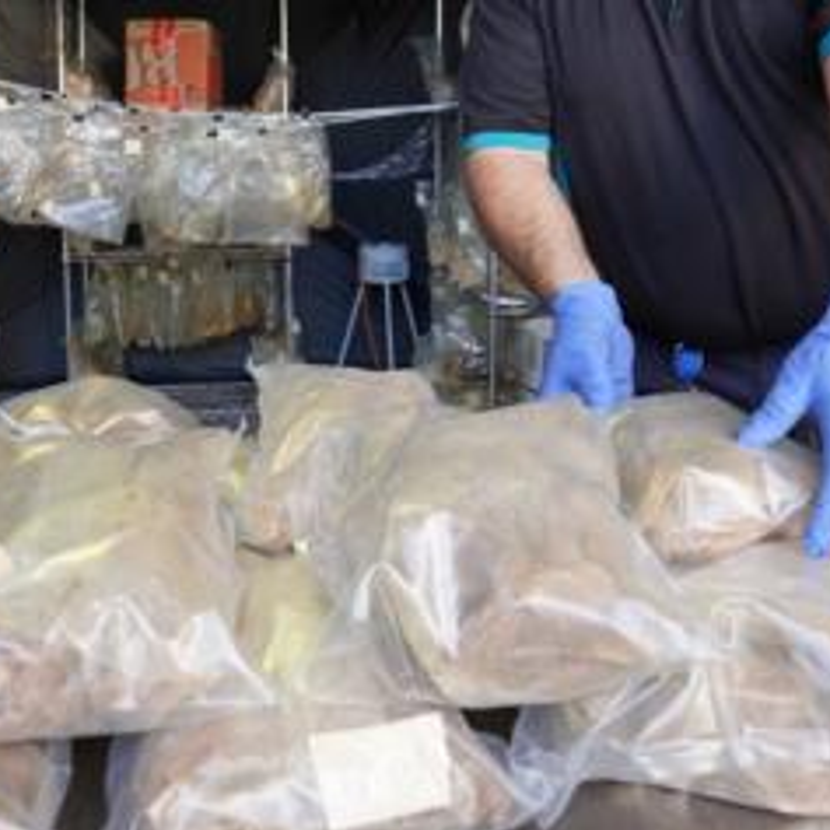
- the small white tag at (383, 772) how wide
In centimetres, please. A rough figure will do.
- 7 cm
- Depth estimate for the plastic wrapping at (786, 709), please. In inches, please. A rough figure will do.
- 51 in
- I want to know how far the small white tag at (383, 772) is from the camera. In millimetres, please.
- 1246 mm
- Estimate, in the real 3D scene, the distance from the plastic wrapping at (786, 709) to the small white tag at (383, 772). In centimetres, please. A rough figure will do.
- 24 cm
